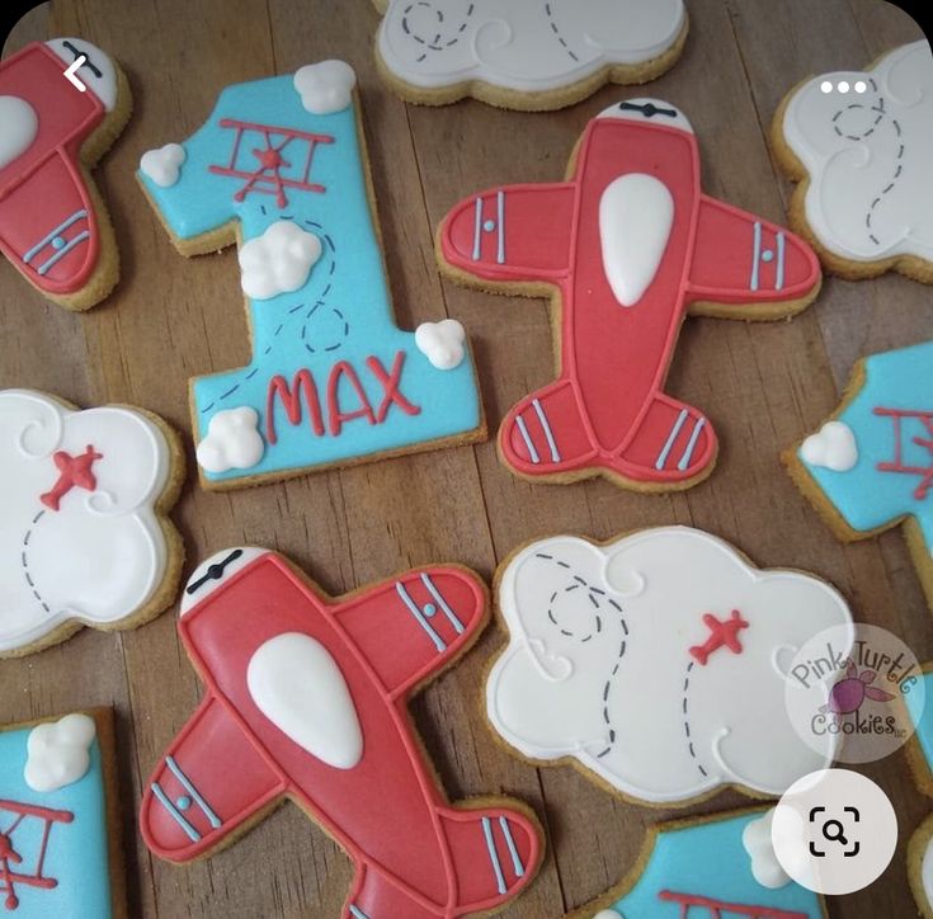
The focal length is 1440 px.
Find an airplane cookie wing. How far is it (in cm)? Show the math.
Location: (206, 786)
Opposite edges: (160, 856), (243, 727)
Apparent size = sqrt((243 - 160)**2 + (856 - 727)**2) = 153 px
Real size ~ 3.5 cm
Depth = focal length * real size / apparent size = 1440 * 3.5 / 153 = 32.9 cm
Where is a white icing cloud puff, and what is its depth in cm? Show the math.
Location: (656, 661)
Opposite edges: (509, 639), (834, 740)
Apparent size = sqrt((834 - 509)**2 + (740 - 639)**2) = 340 px
Real size ~ 7.9 cm
Depth = focal length * real size / apparent size = 1440 * 7.9 / 340 = 33.5 cm
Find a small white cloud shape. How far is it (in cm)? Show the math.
Location: (277, 260)
Opposite edges: (243, 288), (312, 234)
Apparent size = sqrt((312 - 243)**2 + (288 - 234)**2) = 88 px
Real size ~ 2.2 cm
Depth = focal length * real size / apparent size = 1440 * 2.2 / 88 = 36.0 cm
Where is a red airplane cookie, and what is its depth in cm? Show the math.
Location: (334, 735)
Opposite edges: (193, 575), (498, 906)
Apparent size = sqrt((498 - 193)**2 + (906 - 575)**2) = 450 px
Real size ~ 10.4 cm
Depth = focal length * real size / apparent size = 1440 * 10.4 / 450 = 33.3 cm
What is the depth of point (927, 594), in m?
0.345
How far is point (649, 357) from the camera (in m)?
0.350
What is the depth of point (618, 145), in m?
0.363
